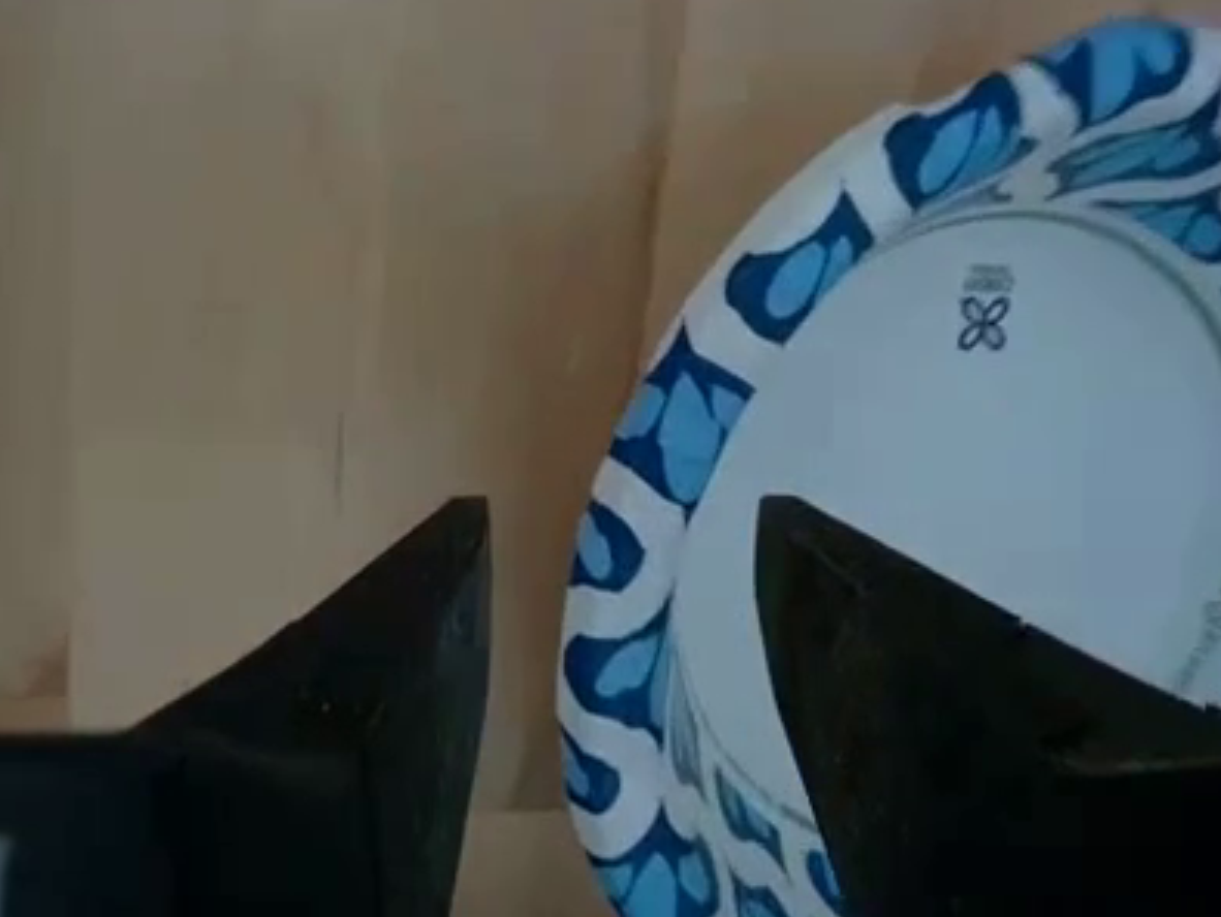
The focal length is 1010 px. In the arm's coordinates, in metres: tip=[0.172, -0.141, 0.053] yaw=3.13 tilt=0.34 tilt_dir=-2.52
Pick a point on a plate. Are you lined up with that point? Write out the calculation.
Plate: at (1104, 329)
Spot straight below the gripper: (487, 418)
Gap right in the picture ≈ 0.130 m
Gap up in the picture ≈ 0.013 m
Picture right, in the arm's axes = (cos(yaw), sin(yaw)) = (cos(3.13), sin(3.13)) = (-1.000, 0.012)
Picture up, in the arm's axes = (-sin(yaw), cos(yaw)) = (-0.012, -1.000)
Move = gap right × picture right + gap up × picture up = 0.130 × (-1.000, 0.012) + 0.013 × (-0.012, -1.000) = (-0.130, -0.011) m
New position = tip + move = (0.172, -0.141) + (-0.130, -0.011) = (0.042, -0.152) m
Length of the move = √((-0.130)² + (-0.011)²) = 0.130 m
Lined up (within 0.02 m)? 0.130 ≥ 0.02, so no
